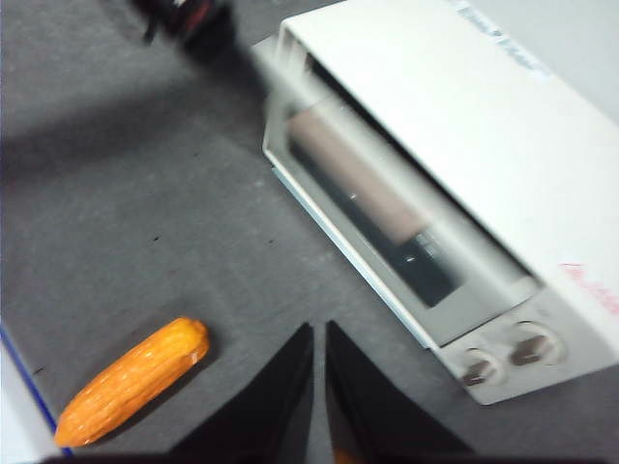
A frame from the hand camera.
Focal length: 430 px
the corn cob at (131,380), width
[cm]
4.3 cm
